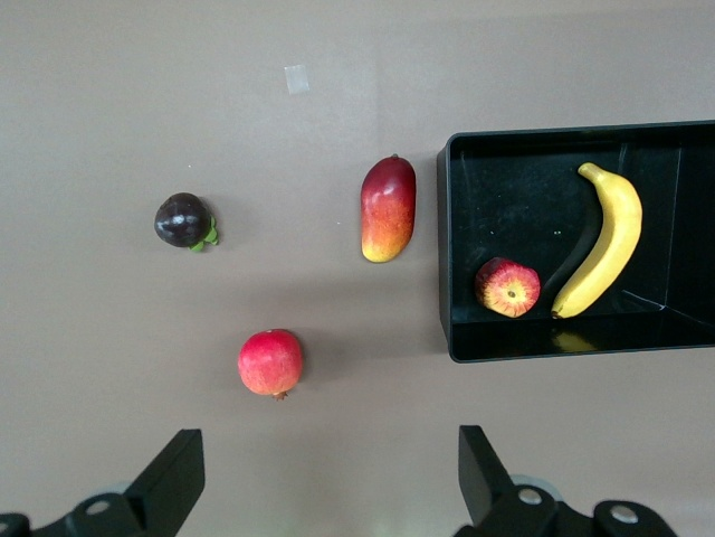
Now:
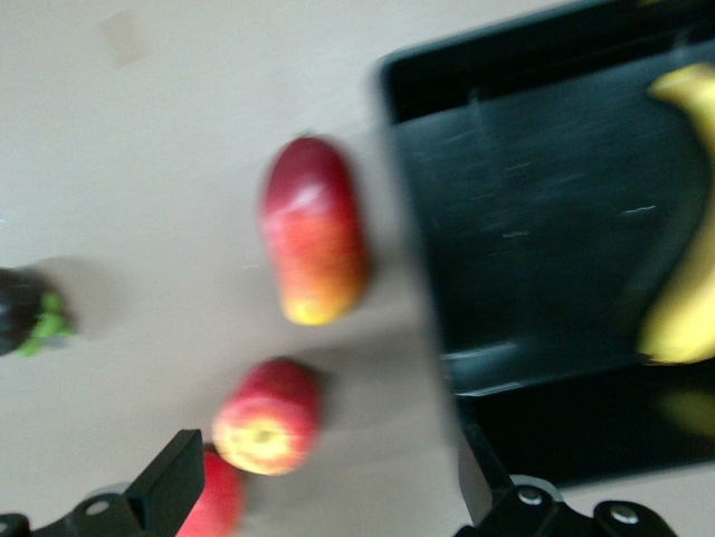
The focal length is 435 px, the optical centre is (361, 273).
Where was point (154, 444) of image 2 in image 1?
[248, 326]
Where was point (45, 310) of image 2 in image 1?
[210, 225]
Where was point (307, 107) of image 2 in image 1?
[392, 140]
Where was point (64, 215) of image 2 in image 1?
[232, 171]
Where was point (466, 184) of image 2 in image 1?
[471, 200]
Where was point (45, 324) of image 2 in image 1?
[209, 234]
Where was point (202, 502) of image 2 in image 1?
[287, 357]
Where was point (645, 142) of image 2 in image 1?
[568, 196]
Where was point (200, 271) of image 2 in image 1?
[307, 220]
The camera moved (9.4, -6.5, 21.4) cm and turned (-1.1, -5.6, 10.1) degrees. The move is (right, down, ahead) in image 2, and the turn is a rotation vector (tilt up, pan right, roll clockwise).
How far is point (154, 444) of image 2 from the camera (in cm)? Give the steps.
Match in image 1: (248, 326)
Lens distortion: small
With the camera's turn undone = (248, 326) rotated by (1.1, 5.6, -10.1) degrees = (302, 332)
Shift in x = 302 − 154 = 148 px
Pixels from centre = 302 − 361 = -59 px
Depth = (focal length × move right − pixels from centre × move ahead) ÷ shift = (435 × 9.4 − (-59) × 21.4) ÷ 148 = (4089 − (-1262.6)) ÷ 148 = 5351.6 ÷ 148 = 36.2 cm
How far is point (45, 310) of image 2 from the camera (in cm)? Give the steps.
Match in image 1: (210, 225)
Lens distortion: small
With the camera's turn undone = (210, 225) rotated by (1.1, 5.6, -10.1) degrees = (249, 241)
Shift in x = 249 − 45 = 204 px
Pixels from centre = 249 − 361 = -112 px
Depth = (focal length × move right − pixels from centre × move ahead) ÷ shift = (435 × 9.4 − (-112) × 21.4) ÷ 204 = (4089 − (-2396.8)) ÷ 204 = 6485.8 ÷ 204 = 31.8 cm
